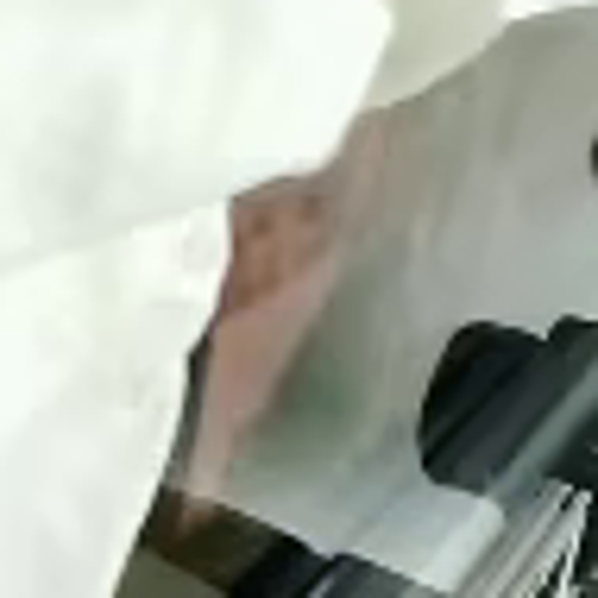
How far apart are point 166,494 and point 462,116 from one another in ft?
0.622

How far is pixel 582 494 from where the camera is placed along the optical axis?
94.3 cm

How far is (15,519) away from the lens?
0.315 m

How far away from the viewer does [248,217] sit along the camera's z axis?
40.5 centimetres

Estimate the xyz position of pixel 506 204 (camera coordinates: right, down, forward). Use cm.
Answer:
(8.5, -3.9, 62.7)

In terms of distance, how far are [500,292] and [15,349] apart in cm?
39.7

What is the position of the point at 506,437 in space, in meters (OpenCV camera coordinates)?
(0.104, 0.069, 0.752)

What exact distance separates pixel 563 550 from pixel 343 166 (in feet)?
1.751

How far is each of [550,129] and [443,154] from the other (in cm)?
13.4

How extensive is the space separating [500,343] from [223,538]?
0.256 m

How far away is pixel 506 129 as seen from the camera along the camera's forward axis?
588 mm

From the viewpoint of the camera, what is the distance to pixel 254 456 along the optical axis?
47.7 cm

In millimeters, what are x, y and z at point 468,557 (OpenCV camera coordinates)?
(86, 130, 756)

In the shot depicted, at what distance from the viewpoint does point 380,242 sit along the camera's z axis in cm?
50.3

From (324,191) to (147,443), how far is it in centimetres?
11.4

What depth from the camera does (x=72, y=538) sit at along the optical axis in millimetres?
341

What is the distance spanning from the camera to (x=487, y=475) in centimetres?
74.1

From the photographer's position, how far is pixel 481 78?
54.2cm
